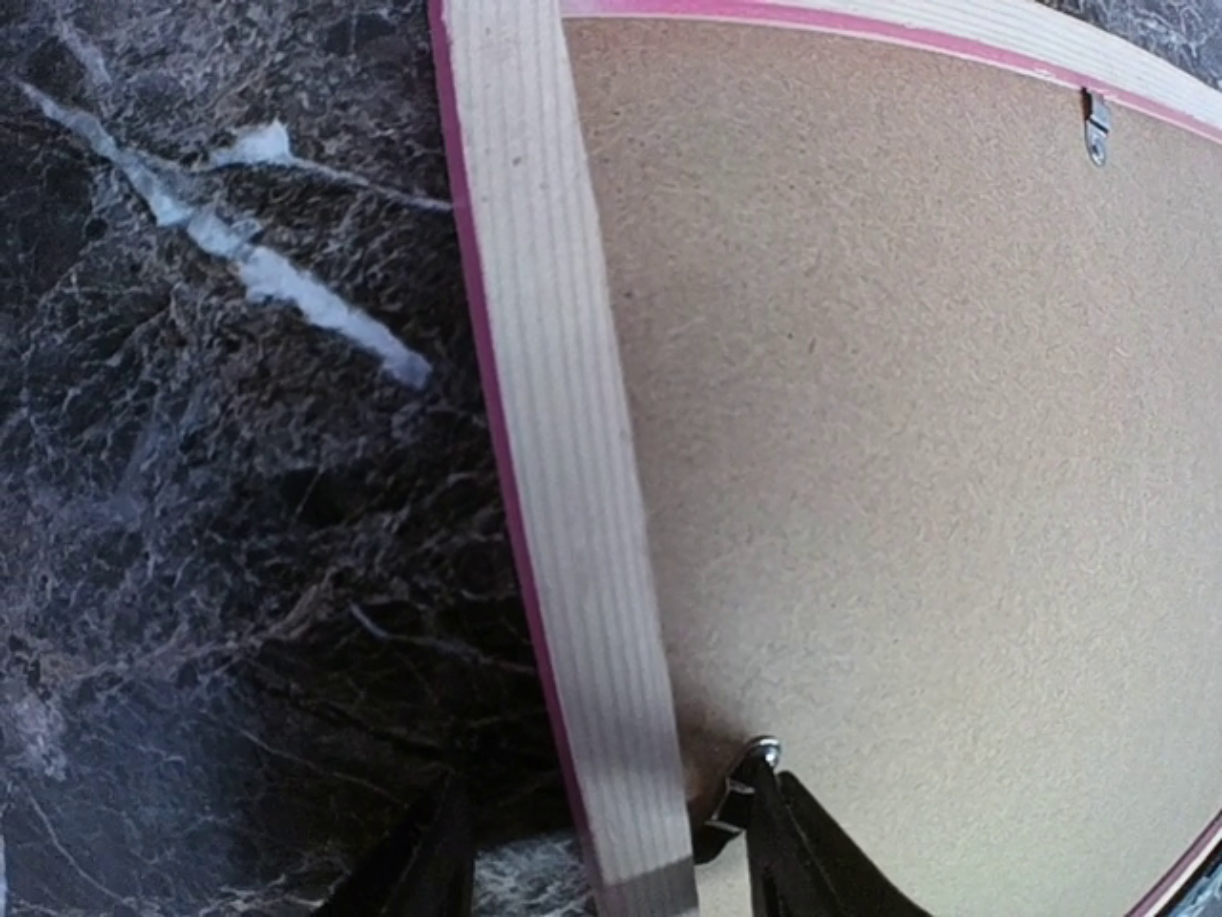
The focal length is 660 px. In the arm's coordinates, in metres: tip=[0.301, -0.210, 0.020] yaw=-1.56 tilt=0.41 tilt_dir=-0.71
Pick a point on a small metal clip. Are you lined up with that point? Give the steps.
Small metal clip: pixel (1096, 109)
Where the gripper would land: (609, 808)
Error right in the image ≈ 0.126 m
Error up in the image ≈ 0.135 m
Image right, in the arm's axes = (cos(yaw), sin(yaw)) = (cos(-1.56), sin(-1.56)) = (0.011, -1.000)
Image up, in the arm's axes = (-sin(yaw), cos(yaw)) = (1.000, 0.011)
Move = error right * image right + error up * image up = 0.126 * (0.011, -1.000) + 0.135 * (1.000, 0.011) = (0.136, -0.125) m
New position = tip + move = (0.301, -0.210) + (0.136, -0.125) = (0.437, -0.335) m
Distance to move = sqrt(0.136^2 + (-0.125)^2) = 0.185 m
Lined up (within 0.02 m)? 0.185 >= 0.02, so no
